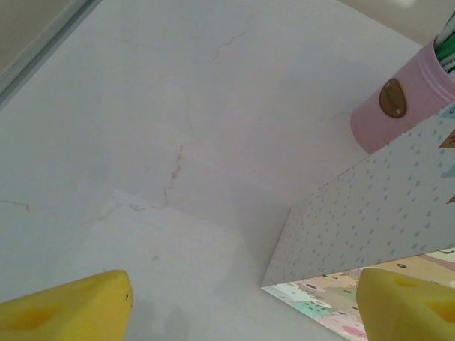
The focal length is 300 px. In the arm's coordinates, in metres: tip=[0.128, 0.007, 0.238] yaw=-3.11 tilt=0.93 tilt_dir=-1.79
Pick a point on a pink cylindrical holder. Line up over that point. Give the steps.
Pink cylindrical holder: pixel (420, 88)
Where the gripper would land: (172, 304)
Gap right in the image ≈ 0.261 m
Gap up in the image ≈ 0.236 m
Image right, in the arm's axes = (cos(yaw), sin(yaw)) = (cos(-3.11), sin(-3.11)) = (-1.000, -0.032)
Image up, in the arm's axes = (-sin(yaw), cos(yaw)) = (0.032, -1.000)
Move = gap right · image right + gap up · image up = 0.261 · (-1.000, -0.032) + 0.236 · (0.032, -1.000) = (-0.253, -0.244) m
New position = tip + move = (0.128, 0.007) + (-0.253, -0.244) = (-0.125, -0.237) m
Distance to move = √((-0.253)² + (-0.244)²) = 0.351 m
Lined up to begin with (within 0.02 m)? 0.351 ≥ 0.02, so no
